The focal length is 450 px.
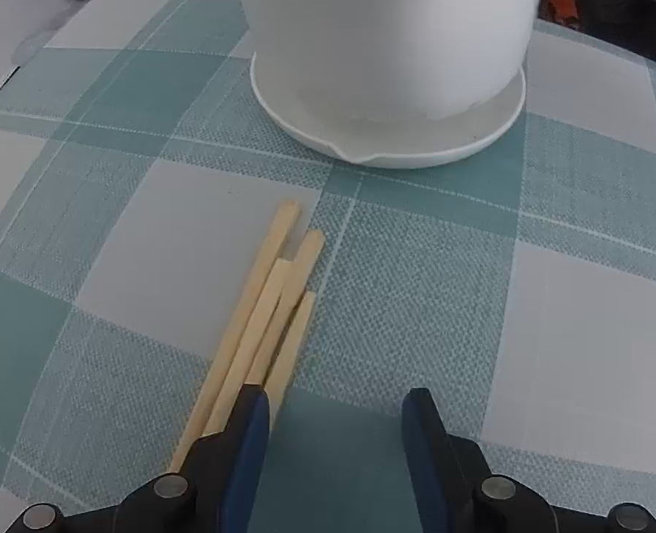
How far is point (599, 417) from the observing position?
11.9 centimetres

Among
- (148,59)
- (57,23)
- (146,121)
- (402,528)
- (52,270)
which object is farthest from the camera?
(57,23)

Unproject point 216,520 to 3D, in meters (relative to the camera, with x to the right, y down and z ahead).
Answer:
(-0.019, 0.043, 0.067)

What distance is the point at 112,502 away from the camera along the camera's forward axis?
117 mm

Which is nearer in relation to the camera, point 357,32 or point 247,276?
point 357,32

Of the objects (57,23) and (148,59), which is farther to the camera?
(57,23)

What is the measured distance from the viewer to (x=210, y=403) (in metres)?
0.13

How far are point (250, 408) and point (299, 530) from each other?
4.2cm

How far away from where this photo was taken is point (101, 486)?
0.390 feet

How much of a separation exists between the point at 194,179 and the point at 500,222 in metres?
0.12

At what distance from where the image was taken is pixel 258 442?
103 mm

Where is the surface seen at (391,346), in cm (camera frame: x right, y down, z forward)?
(1.9, 2.4, 13.7)

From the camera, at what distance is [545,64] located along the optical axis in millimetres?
197

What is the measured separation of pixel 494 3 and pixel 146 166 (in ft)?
0.48

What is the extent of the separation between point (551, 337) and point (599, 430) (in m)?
0.04

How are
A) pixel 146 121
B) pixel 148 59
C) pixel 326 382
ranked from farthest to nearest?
pixel 148 59
pixel 146 121
pixel 326 382

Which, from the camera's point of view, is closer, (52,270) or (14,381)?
(14,381)

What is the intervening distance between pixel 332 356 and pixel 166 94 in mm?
150

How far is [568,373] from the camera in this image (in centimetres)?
12.7

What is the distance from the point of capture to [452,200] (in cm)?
16.0

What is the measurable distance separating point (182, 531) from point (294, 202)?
0.12 meters

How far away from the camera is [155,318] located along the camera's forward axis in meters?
0.15

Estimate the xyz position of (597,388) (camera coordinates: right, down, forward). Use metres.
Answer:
(0.086, 0.039, 0.124)
